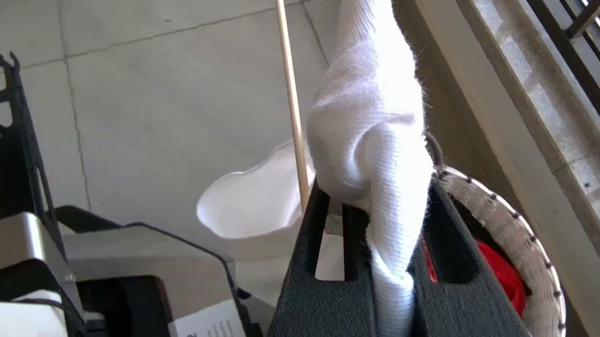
(1) What's the distance to the spot at (x=69, y=126) from the camera position in centimeters?
Solution: Roughly 107.0 cm.
(2) What's the distance to the spot at (x=24, y=28) from the camera position in centimeters?
Solution: Roughly 117.5 cm.
(3) What's the distance to the spot at (x=543, y=21) from the camera position in centimeters?
Solution: Roughly 77.5 cm.
(4) What's the distance to the spot at (x=186, y=157) from the camera position in centimeters?
Solution: Roughly 103.7 cm.
(5) What's the distance to the spot at (x=220, y=82) from the camera position in centimeters?
Solution: Roughly 110.9 cm.
(6) What's the distance to the spot at (x=531, y=174) from the camera position in centimeters?
Solution: Roughly 82.2 cm.
